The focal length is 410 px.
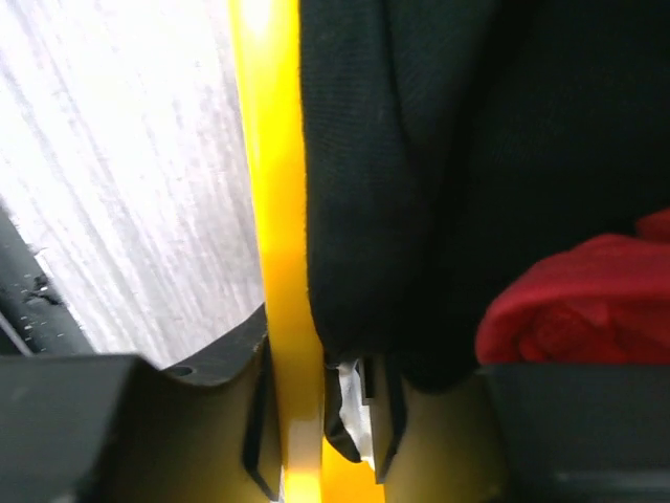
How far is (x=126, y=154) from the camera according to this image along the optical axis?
0.127 m

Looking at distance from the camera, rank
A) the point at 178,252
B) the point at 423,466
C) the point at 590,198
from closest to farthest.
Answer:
1. the point at 423,466
2. the point at 590,198
3. the point at 178,252

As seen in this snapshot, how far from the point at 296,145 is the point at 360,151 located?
1.2cm

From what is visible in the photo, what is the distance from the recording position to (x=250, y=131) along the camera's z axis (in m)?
0.068

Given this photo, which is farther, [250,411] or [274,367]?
[274,367]

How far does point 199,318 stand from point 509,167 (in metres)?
0.127

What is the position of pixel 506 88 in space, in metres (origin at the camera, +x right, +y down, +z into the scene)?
(0.042, -0.040, 0.101)

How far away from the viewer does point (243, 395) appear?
66mm

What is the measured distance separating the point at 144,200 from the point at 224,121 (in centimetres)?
4.0

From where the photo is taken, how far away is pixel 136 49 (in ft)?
0.364

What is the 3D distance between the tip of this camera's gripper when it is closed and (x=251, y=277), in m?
0.031

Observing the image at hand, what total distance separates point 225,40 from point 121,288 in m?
0.100

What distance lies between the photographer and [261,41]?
6.2 cm

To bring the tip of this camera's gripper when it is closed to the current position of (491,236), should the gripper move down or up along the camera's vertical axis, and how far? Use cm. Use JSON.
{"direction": "up", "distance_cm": 2.2}

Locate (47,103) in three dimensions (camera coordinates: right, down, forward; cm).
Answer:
(-8.4, -4.3, 11.7)

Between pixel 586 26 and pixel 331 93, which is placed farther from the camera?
pixel 586 26

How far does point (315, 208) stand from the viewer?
7.6cm

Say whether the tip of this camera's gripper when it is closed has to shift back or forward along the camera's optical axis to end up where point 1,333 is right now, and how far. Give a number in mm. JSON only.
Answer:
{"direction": "forward", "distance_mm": 26}

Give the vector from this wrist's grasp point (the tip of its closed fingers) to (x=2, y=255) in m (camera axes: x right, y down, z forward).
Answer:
(-0.130, -0.016, 0.012)

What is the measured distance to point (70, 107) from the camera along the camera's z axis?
0.389 feet

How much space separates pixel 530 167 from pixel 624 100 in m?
0.027

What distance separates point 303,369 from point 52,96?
10.5 centimetres

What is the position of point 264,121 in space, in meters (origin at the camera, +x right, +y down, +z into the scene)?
(-0.012, -0.021, 0.067)

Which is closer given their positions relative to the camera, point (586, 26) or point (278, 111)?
point (278, 111)

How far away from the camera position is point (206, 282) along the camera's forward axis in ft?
0.512

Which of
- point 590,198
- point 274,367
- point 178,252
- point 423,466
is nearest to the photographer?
point 423,466

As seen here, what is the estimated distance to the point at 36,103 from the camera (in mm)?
117
